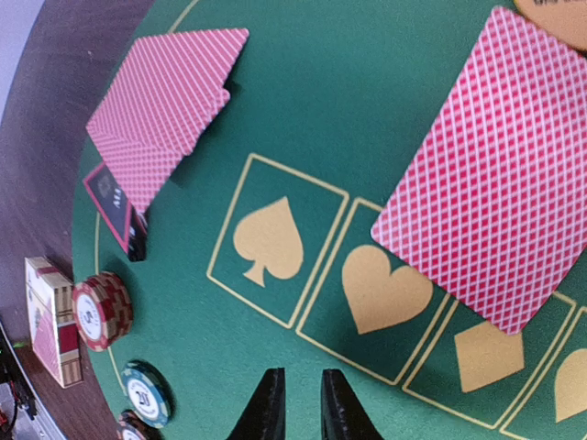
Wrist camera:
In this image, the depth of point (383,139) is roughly 9.9 cm.
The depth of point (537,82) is 6.9 cm.
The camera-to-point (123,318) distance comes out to 14.3 cm.
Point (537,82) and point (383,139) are 5.6 cm apart.
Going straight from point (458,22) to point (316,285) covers 11.0 cm.
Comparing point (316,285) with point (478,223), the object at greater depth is point (316,285).
